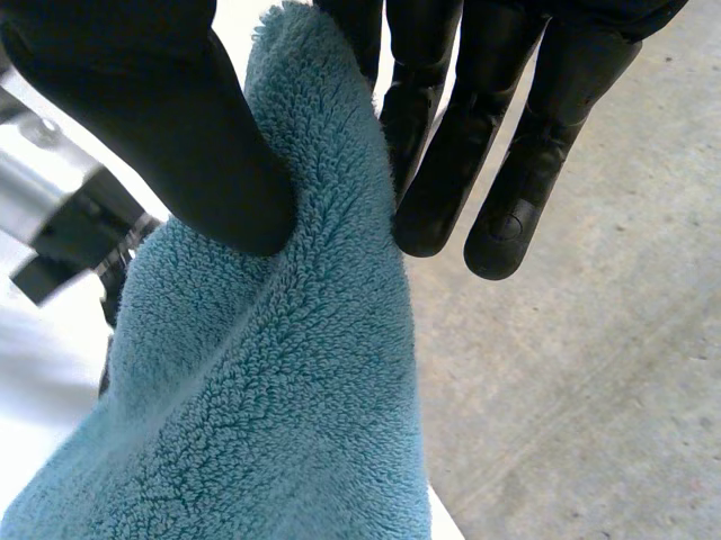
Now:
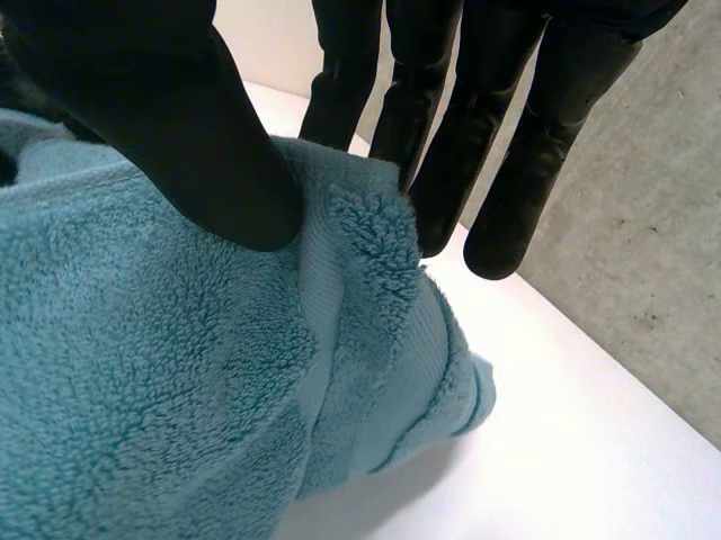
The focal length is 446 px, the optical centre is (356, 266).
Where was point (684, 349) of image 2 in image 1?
out of view
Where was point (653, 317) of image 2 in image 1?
out of view
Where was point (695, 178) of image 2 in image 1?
[649, 493]
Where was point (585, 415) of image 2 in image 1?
out of view
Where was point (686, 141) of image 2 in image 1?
[641, 451]
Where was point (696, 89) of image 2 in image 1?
[651, 403]
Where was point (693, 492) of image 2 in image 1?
out of view
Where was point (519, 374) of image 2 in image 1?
out of view
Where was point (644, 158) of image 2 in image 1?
[601, 454]
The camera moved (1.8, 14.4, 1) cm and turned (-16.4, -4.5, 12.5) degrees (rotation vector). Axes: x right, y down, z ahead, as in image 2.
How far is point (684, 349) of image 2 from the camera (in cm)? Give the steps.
In image 1: out of view, so can't triangulate
Estimated depth ≈ 56.5 cm
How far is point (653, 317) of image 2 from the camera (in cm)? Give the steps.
In image 1: out of view, so can't triangulate
Estimated depth ≈ 58.6 cm
